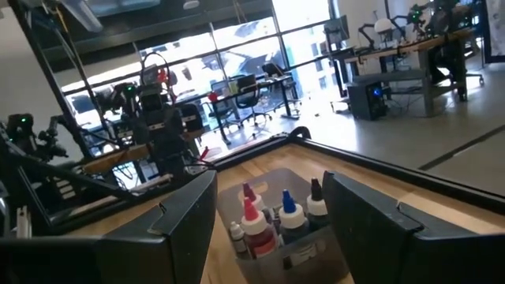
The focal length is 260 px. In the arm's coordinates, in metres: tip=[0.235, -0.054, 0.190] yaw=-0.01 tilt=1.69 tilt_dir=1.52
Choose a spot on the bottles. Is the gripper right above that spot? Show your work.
Bottles: pixel (293, 220)
Where the gripper would land: below the image
Gap right in the image ≈ 0.000 m
Gap up in the image ≈ 0.150 m
Image right, in the arm's axes = (cos(yaw), sin(yaw)) = (cos(-0.01), sin(-0.01)) = (1.000, -0.010)
Image up, in the arm's axes = (-sin(yaw), cos(yaw)) = (0.010, 1.000)
Move = gap right × image right + gap up × image up = 0.000 × (1.000, -0.010) + 0.150 × (0.010, 1.000) = (0.002, 0.150) m
Target = tip + move = (0.235, -0.054) + (0.002, 0.150) = (0.237, 0.096) m
Length of the move = √(0.002² + 0.150²) = 0.150 m
Lined up (within 0.02 m)? 0.150 ≥ 0.02, so no
